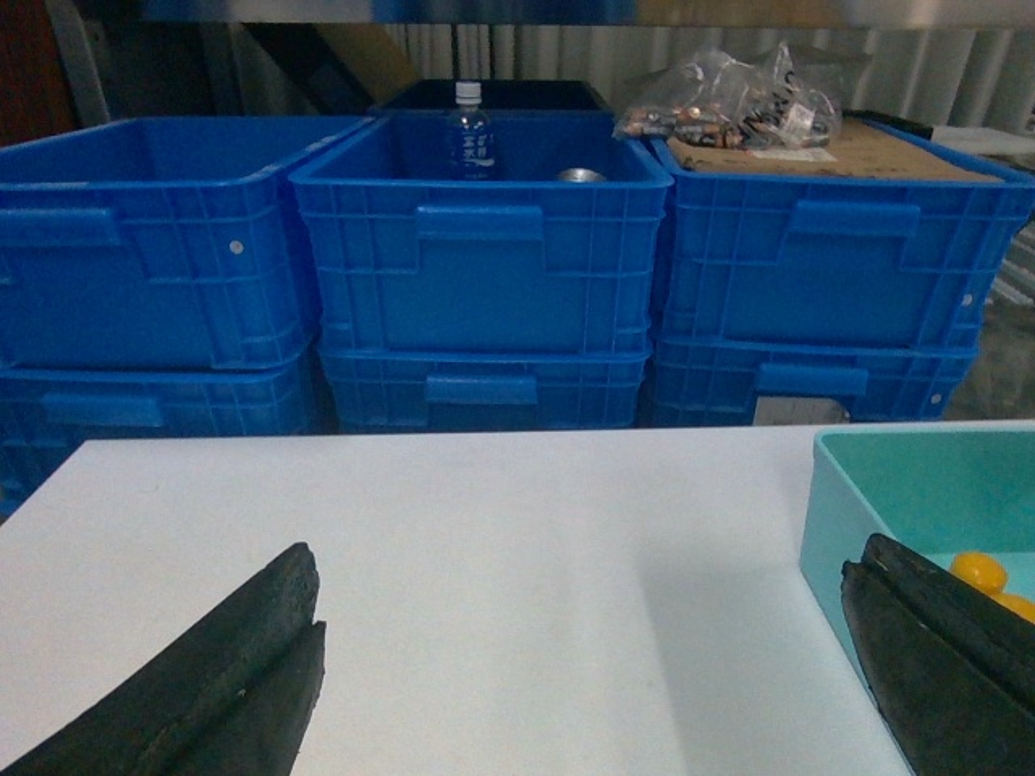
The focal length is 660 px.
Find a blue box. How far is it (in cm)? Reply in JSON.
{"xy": [523, 262], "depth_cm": 56.4}
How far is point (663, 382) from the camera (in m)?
0.672
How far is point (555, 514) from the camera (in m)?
0.497
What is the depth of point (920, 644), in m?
0.087
